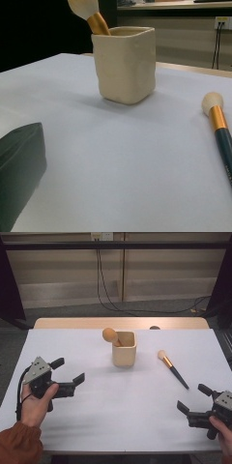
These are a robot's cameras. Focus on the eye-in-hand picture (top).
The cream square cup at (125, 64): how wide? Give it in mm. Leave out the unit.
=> 97
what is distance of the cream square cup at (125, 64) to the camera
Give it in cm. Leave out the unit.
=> 30.2
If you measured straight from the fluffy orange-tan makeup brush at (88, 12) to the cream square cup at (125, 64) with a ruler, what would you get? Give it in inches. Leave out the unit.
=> 3.6
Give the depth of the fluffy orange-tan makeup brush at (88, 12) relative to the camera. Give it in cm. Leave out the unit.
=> 30.0
